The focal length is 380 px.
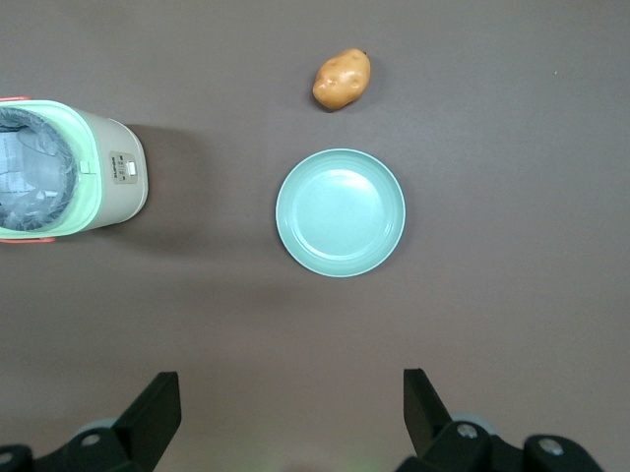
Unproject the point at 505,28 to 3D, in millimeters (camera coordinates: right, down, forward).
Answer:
(276, -310, 557)

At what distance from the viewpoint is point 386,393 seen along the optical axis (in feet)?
2.12

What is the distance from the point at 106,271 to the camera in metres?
0.63

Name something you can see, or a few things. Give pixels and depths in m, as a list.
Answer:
- cooker (111,192): 0.482 m
- potato (342,80): 0.525 m
- green plate (340,212): 0.595 m

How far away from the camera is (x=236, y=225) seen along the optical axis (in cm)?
61.2

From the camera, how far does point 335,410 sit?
2.140ft

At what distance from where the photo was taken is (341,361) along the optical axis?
0.64 m

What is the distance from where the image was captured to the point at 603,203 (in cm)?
58.8

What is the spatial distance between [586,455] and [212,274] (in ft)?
1.93

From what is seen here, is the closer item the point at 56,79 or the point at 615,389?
the point at 56,79

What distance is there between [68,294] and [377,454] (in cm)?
60.2

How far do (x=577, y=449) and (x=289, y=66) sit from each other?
1.924ft

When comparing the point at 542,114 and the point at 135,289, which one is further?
the point at 135,289

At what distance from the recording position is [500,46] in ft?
1.84

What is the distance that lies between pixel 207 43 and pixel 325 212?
31.5cm

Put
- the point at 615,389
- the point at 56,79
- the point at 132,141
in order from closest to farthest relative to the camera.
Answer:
the point at 132,141
the point at 56,79
the point at 615,389

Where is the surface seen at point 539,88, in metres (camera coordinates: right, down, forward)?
(0.333, -0.225, 0.567)

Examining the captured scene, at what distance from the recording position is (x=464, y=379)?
0.64 m
